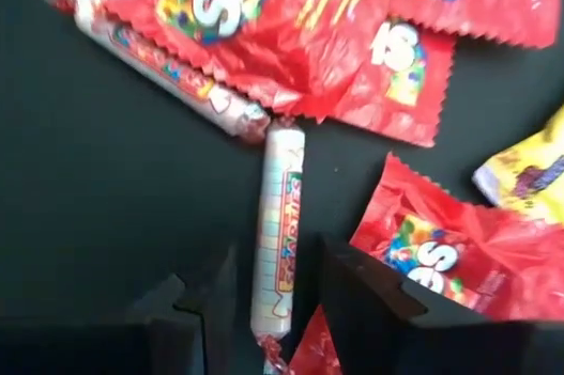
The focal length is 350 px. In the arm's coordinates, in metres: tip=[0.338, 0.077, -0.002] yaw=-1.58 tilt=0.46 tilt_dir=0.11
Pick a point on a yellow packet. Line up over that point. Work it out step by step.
Yellow packet: pixel (531, 178)
Spot straight below the gripper: (282, 242)
Gap right in the picture ≈ 0.077 m
Gap up in the picture ≈ 0.020 m
Picture right, in the arm's axes = (cos(yaw), sin(yaw)) = (cos(-1.58), sin(-1.58)) = (-0.009, -1.000)
Picture up, in the arm's axes = (-sin(yaw), cos(yaw)) = (1.000, -0.009)
Move = gap right × picture right + gap up × picture up = 0.077 × (-0.009, -1.000) + 0.020 × (1.000, -0.009) = (0.019, -0.077) m
New position = tip + move = (0.338, 0.077) + (0.019, -0.077) = (0.357, 0.000) m
Distance to move = √(0.019² + (-0.077)²) = 0.079 m
Already lined up (within 0.02 m)? 0.079 ≥ 0.02, so no
